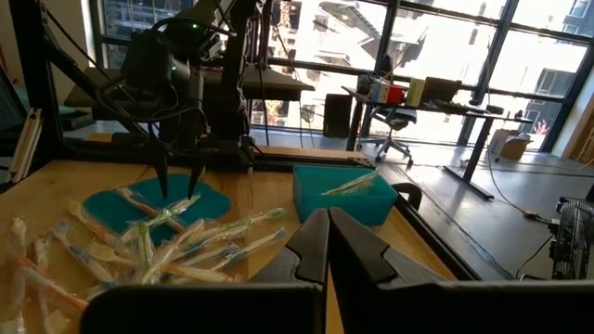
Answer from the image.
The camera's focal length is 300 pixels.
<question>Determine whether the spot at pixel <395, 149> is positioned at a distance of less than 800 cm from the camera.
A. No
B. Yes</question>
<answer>B</answer>
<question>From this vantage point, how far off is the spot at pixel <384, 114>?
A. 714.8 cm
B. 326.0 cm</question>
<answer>B</answer>
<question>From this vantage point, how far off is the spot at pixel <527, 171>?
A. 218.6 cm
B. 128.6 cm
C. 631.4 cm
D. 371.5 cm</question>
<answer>D</answer>
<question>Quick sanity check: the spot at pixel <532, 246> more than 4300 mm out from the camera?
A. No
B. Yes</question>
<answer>A</answer>
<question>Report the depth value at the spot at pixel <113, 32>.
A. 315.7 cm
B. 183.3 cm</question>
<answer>A</answer>
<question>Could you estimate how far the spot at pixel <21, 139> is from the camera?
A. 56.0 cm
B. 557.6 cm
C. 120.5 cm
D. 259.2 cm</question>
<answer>A</answer>
